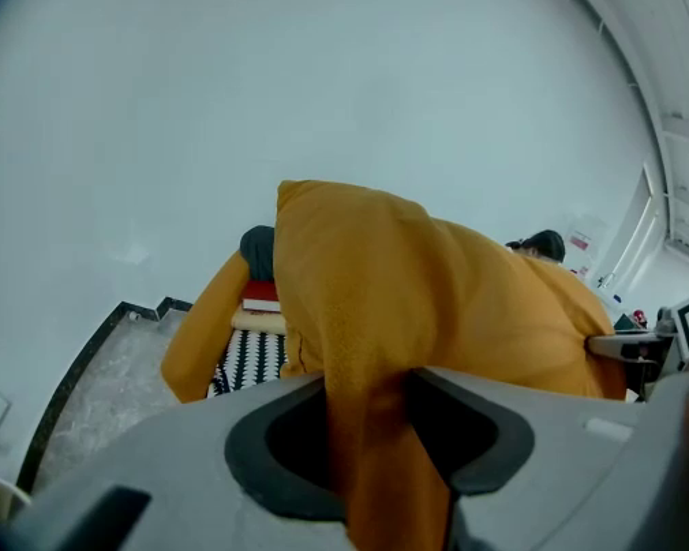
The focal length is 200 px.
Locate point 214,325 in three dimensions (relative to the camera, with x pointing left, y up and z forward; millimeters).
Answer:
(408, -155, 602)

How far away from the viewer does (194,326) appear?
0.542 m

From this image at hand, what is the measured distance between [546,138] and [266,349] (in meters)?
1.758

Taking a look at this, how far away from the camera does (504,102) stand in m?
0.625

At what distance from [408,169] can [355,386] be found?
93.5 cm

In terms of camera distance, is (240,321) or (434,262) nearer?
(434,262)

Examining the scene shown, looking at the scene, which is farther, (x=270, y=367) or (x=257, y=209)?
(x=257, y=209)

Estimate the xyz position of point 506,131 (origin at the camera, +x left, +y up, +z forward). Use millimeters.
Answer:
(-790, 736, 702)

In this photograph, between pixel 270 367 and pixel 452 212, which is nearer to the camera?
pixel 270 367

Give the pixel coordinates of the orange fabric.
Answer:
(392, 318)

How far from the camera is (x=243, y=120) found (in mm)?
667

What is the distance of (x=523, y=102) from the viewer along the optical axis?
0.607m

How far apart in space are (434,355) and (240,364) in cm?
69.6

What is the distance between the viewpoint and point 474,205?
0.911m

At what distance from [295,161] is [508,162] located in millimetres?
1064

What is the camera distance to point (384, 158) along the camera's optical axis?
79.2cm

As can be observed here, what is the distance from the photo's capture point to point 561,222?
0.989 meters

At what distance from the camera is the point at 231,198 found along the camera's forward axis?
0.828 metres
